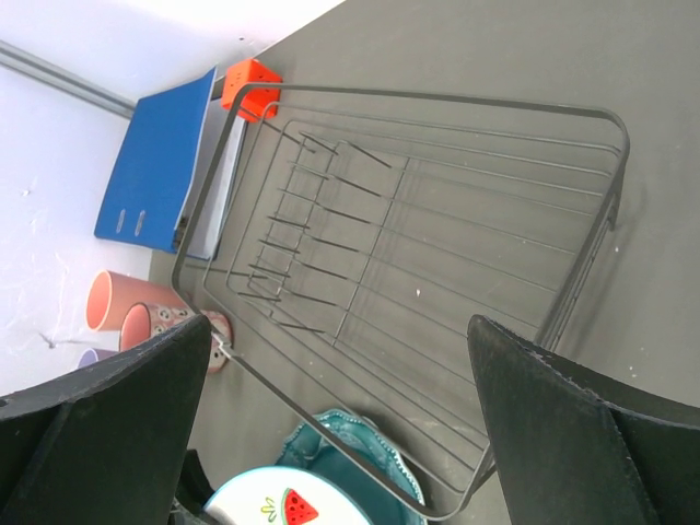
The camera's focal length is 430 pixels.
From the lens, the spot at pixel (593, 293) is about 0.313 meters away.
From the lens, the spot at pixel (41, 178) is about 0.751 meters away.
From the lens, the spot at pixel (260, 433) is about 0.517 meters away.
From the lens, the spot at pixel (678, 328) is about 0.276 meters away.
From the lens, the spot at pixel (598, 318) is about 0.307 meters away.
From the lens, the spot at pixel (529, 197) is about 0.357 meters away.
